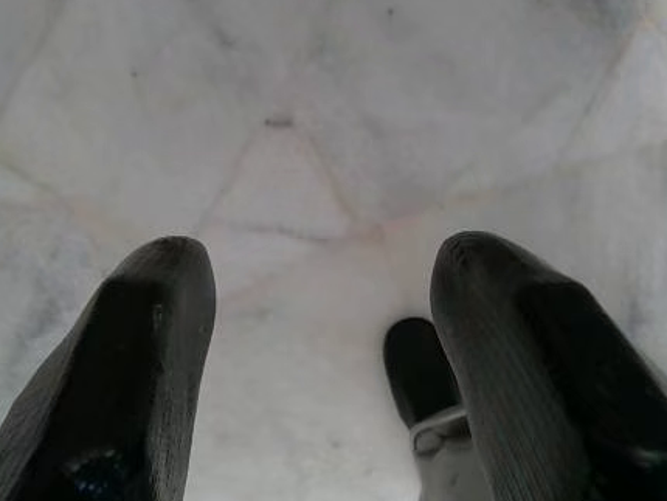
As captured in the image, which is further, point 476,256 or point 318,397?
point 318,397

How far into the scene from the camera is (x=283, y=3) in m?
0.746

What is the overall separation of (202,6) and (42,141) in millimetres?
266

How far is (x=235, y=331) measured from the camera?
70.7 cm

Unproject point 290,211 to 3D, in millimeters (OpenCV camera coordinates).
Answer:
(-49, -44, 715)

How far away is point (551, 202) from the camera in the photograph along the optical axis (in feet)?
2.259

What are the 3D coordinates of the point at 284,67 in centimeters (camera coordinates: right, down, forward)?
(-5.8, -21.6, 73.6)

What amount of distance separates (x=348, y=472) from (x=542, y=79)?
0.472 metres

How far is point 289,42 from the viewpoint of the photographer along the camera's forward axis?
739mm

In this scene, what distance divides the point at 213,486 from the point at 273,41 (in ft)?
1.682

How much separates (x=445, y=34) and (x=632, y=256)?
1.019 ft

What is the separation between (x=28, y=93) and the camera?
78.3 cm

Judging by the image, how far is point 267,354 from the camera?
0.700 metres

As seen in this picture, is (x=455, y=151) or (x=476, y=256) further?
(x=455, y=151)

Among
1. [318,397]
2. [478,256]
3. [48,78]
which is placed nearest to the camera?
[478,256]

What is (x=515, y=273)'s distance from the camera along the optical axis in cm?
8.1

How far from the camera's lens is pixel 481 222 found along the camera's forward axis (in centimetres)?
69.2

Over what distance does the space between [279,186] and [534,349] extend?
2.170ft

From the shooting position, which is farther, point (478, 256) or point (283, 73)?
point (283, 73)

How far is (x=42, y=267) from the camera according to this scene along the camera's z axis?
74.6 cm

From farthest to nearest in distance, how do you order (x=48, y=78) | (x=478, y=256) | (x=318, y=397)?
(x=48, y=78)
(x=318, y=397)
(x=478, y=256)

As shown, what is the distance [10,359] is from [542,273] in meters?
0.788

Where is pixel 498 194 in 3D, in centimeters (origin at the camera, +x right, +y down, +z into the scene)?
(17.7, -6.0, 69.4)
